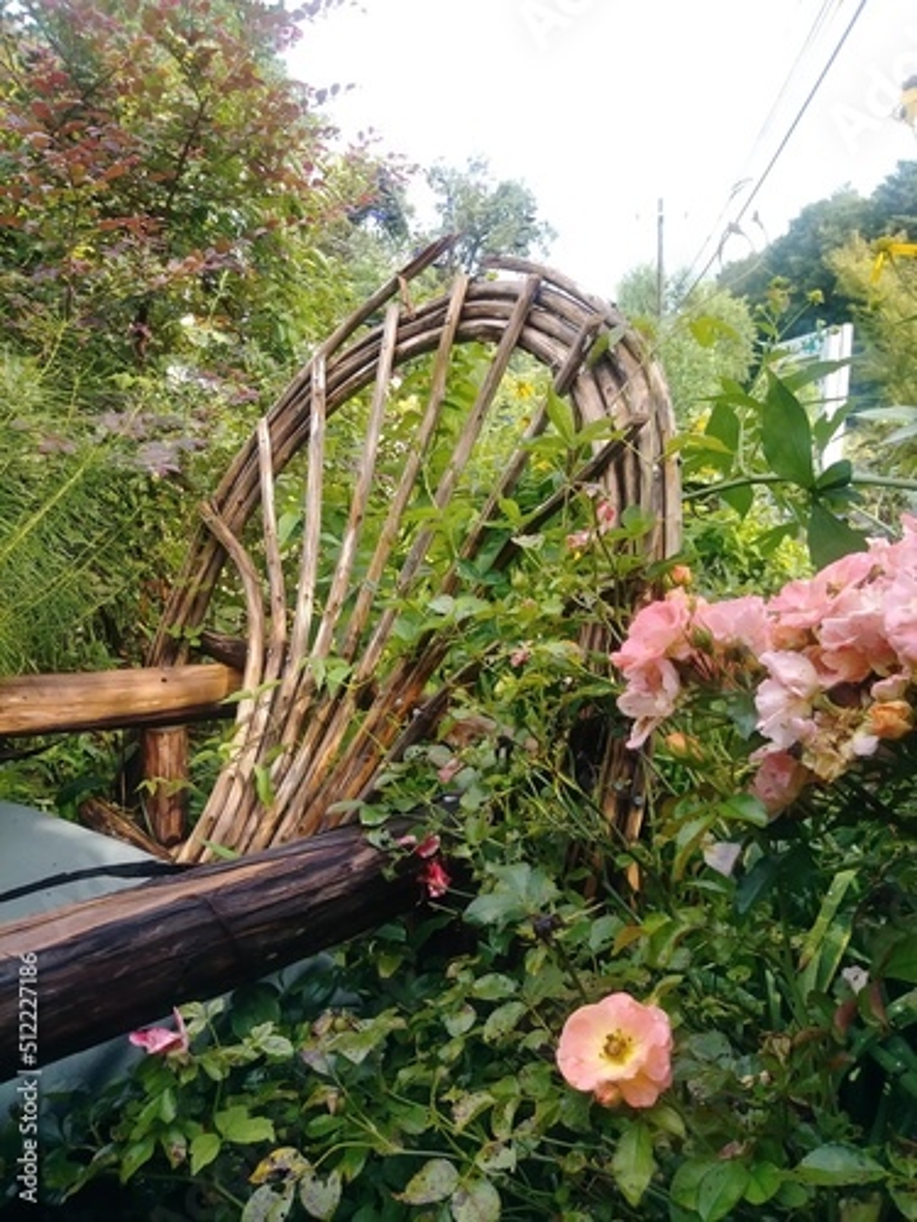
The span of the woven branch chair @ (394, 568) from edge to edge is 81cm.
